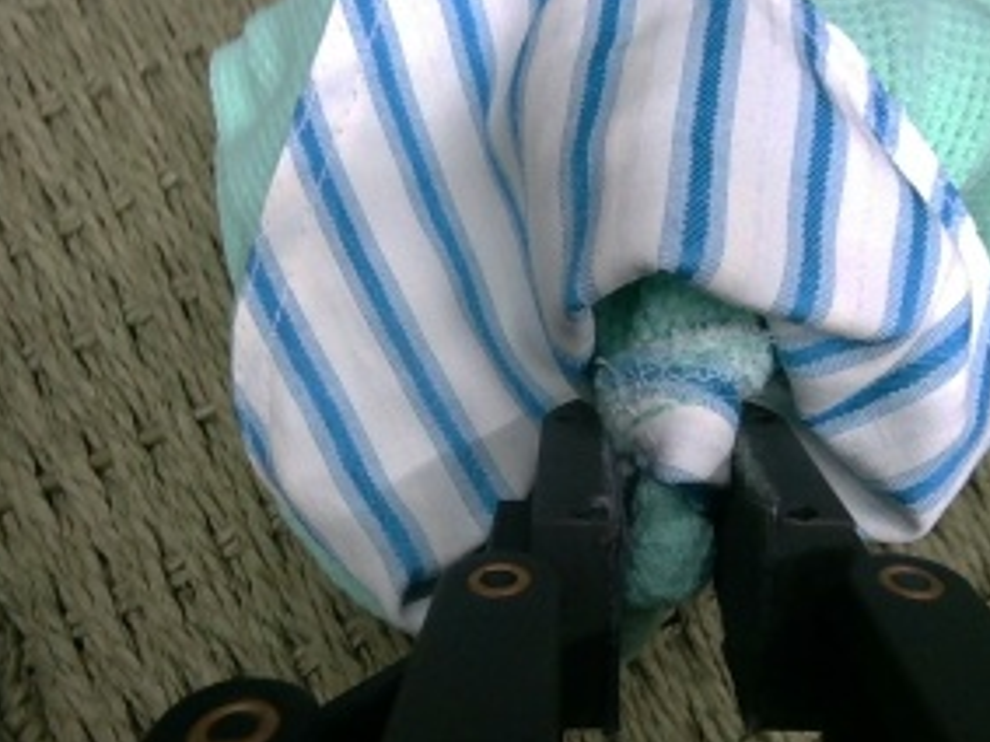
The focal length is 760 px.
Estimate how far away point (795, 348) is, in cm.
8.8
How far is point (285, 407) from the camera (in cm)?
9.9
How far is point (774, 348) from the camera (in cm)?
9.1
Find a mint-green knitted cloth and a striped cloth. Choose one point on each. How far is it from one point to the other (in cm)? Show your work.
Mint-green knitted cloth: pixel (953, 47), depth ≈ 9.0 cm
Striped cloth: pixel (557, 145), depth ≈ 8.5 cm
Offset in the image plane ≈ 4.9 cm
Depth offset = 9.0 − 8.5 = 0.5 cm
Total distance = √(offset in the image plane² + depth offset²) = √(4.9² + 0.5²) = 4.9 cm
